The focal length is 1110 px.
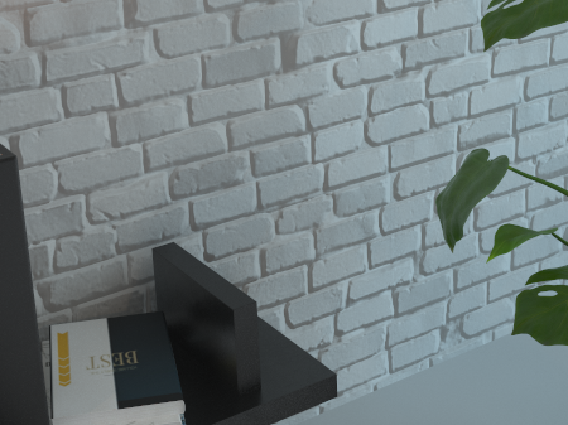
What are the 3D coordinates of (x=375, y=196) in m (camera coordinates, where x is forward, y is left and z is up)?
(2.05, -0.17, 0.03)

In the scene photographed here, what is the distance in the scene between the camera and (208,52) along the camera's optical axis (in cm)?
175

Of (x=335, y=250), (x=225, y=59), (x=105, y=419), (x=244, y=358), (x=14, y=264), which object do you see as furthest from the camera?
(x=335, y=250)

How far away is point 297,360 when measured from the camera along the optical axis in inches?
68.8

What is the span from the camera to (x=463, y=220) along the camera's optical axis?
1.48 metres

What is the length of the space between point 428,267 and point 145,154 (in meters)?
0.70

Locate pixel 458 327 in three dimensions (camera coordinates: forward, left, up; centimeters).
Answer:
(230, -35, -23)

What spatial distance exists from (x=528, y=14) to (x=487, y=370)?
1.12 metres

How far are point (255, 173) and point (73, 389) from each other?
19.8 inches

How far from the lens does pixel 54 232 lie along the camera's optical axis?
1.70 metres

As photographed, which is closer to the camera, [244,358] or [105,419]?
[105,419]

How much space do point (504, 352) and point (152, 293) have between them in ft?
2.75

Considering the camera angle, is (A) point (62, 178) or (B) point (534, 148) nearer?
(A) point (62, 178)

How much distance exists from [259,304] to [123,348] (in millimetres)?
373

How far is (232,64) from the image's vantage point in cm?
178

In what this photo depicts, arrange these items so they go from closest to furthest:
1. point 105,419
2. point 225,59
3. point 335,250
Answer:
point 105,419
point 225,59
point 335,250

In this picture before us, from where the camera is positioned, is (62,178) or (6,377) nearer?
(6,377)

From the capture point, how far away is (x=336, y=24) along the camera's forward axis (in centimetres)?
187

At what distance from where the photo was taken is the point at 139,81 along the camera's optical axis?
5.56ft

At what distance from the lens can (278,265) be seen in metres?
1.97

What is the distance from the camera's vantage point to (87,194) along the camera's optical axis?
5.60 feet

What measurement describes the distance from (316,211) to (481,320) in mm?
541

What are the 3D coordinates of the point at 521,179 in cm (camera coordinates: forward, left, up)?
(226, -48, 7)
